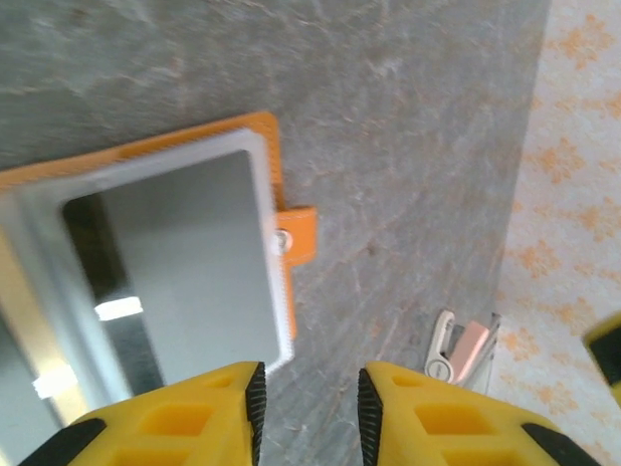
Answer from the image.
From this vantage point, how far off is the surface at (261, 387)? Tell me briefly.
The range from the camera to the surface at (261, 387) is 8.9cm.
How far does the surface at (153, 25) sit from the surface at (407, 266)? Tell me briefly.
The segment joining the surface at (407, 266) and the surface at (153, 25) has a length of 22.5cm.
What is the distance between the camera and the surface at (274, 418)? Tell me briefly.
In camera coordinates, the surface at (274, 418) has a depth of 19.7cm.
Measured from the camera, is the surface at (407, 266) farther than the surface at (137, 317)?
Yes
does the surface at (153, 25) sit closer to the lens than the surface at (495, 381) does
Yes
